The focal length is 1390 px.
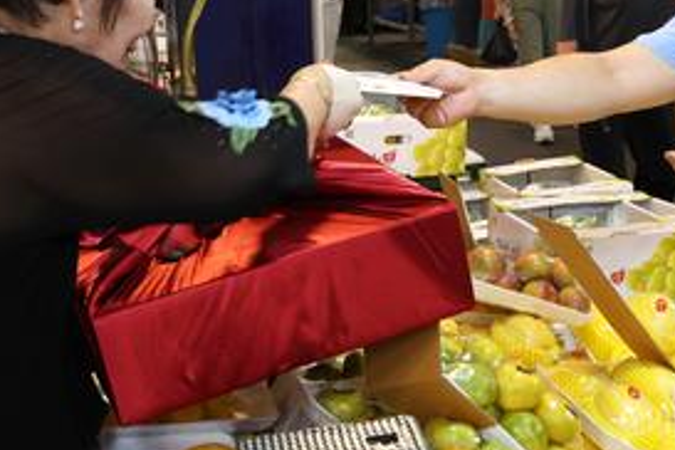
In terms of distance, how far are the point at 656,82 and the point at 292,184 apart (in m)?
1.26

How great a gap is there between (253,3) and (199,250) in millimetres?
2695

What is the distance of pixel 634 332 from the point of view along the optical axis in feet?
7.57

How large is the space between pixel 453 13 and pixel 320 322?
10940mm

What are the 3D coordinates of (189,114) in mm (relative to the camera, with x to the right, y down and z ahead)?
(-179, -135, 1720)

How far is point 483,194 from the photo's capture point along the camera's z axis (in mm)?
4440

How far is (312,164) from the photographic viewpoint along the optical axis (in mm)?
1854

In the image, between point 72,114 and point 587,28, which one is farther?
point 587,28

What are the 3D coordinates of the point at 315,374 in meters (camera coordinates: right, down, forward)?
(-0.03, 0.25, 2.31)

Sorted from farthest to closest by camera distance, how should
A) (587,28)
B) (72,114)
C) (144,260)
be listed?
(587,28)
(144,260)
(72,114)

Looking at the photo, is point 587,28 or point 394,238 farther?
point 587,28

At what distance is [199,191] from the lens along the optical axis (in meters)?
1.71

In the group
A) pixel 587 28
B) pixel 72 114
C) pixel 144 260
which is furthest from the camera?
pixel 587 28

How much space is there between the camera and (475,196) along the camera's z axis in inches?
173

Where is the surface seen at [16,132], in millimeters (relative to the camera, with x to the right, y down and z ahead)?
(-374, -110, 1679)

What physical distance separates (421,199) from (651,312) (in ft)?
2.34

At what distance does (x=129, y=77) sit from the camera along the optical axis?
173 centimetres

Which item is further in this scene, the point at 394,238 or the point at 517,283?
the point at 517,283

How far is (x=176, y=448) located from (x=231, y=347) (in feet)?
0.50

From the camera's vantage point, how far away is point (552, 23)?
10070mm

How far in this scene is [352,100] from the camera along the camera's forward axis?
6.60 ft

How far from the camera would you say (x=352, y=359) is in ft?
7.66

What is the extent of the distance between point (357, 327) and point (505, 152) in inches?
304
